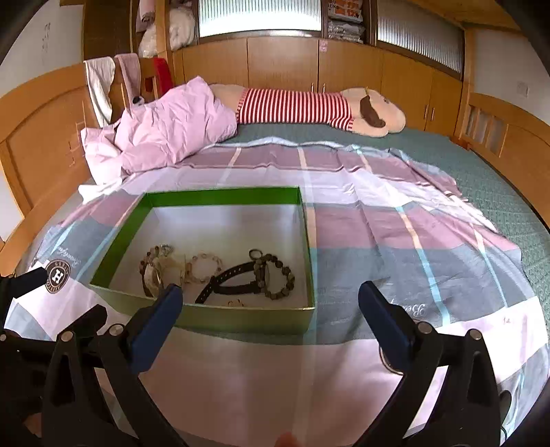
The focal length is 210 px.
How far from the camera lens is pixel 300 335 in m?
0.224

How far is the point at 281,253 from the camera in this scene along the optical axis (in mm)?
321

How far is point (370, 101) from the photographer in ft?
2.499

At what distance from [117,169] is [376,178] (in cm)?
68.8

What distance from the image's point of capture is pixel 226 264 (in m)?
0.307

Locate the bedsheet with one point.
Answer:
(395, 241)

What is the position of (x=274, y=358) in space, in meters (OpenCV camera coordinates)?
(0.003, 0.151, 0.204)

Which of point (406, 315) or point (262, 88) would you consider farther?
point (262, 88)

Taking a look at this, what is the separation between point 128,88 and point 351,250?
1001 mm

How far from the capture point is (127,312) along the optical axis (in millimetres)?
223

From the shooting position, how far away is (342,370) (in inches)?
7.25

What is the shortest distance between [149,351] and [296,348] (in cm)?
19.0

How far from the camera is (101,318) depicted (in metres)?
0.107

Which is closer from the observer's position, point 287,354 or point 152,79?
point 287,354

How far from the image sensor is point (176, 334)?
22.1 centimetres

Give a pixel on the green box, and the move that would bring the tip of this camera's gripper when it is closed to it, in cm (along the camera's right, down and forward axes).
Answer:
(241, 318), offset (-3.1, 5.7, 6.4)

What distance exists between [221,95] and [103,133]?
21.53 inches

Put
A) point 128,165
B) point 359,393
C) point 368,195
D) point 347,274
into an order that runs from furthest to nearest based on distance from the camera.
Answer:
point 128,165 → point 368,195 → point 347,274 → point 359,393

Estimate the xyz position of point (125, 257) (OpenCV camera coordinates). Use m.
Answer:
(-0.230, 0.053, 0.274)
